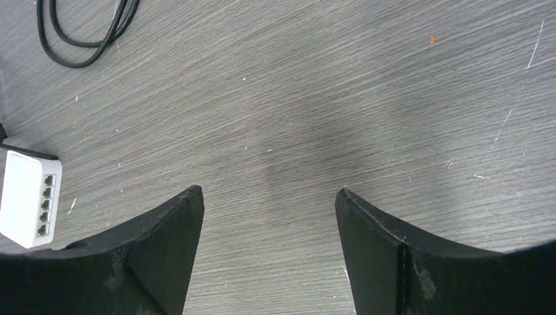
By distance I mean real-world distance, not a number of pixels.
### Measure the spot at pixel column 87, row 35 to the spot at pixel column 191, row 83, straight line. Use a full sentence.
The straight-line distance between the spot at pixel column 87, row 35 and the spot at pixel column 191, row 83 is 0.157 meters.

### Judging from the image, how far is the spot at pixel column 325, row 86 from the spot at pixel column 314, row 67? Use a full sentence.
A straight line from the spot at pixel column 325, row 86 to the spot at pixel column 314, row 67 would be 0.017 meters long.

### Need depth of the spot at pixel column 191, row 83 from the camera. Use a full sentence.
The spot at pixel column 191, row 83 lies at roughly 0.256 meters from the camera.

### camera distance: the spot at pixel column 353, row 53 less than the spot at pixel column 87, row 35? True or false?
True

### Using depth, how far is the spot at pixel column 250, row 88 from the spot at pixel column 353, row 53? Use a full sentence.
The straight-line distance between the spot at pixel column 250, row 88 and the spot at pixel column 353, row 53 is 0.084 meters.

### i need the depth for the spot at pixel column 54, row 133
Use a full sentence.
The spot at pixel column 54, row 133 has a depth from the camera of 0.334 meters.

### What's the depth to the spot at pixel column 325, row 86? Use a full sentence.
The spot at pixel column 325, row 86 lies at roughly 0.210 meters from the camera.

